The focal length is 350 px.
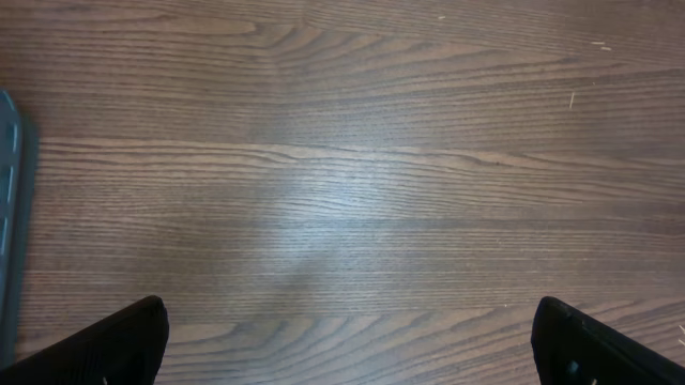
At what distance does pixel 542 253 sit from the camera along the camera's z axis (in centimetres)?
37.2

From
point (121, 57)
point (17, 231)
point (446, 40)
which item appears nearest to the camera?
point (17, 231)

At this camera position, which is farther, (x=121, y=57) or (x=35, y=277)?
(x=121, y=57)

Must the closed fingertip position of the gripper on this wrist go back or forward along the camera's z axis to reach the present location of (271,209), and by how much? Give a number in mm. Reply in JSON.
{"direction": "forward", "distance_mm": 228}

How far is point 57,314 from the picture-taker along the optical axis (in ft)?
0.92

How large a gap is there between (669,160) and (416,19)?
35.4cm

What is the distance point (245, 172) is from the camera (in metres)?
0.32

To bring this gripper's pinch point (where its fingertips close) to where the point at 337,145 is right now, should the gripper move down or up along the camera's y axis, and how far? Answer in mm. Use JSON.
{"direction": "up", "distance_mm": 80}

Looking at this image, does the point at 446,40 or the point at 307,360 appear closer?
the point at 307,360

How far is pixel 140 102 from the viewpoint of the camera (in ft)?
1.02

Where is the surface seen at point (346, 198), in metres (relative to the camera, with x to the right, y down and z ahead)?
(0.002, 0.005, 0.338)

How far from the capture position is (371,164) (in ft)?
1.14

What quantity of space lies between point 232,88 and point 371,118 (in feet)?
0.45

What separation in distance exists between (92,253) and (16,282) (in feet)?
0.19

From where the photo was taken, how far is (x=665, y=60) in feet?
1.44

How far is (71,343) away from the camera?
0.07 m

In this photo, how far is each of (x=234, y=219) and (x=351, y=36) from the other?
21.9 centimetres

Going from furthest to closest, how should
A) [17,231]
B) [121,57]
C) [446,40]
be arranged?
[446,40] > [121,57] > [17,231]

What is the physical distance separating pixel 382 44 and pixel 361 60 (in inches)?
1.22

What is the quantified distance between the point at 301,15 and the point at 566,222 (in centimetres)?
36.2

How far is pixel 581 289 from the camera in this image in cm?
37.6

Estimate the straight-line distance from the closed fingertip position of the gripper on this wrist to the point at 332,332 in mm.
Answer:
245

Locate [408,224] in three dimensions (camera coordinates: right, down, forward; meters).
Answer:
(0.064, 0.030, 0.347)

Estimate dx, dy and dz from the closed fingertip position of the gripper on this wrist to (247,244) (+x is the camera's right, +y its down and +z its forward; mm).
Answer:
(-87, 12, 221)

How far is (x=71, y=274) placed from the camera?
28.6 centimetres

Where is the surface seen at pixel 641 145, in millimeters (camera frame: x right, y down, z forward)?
(359, -58, 415)
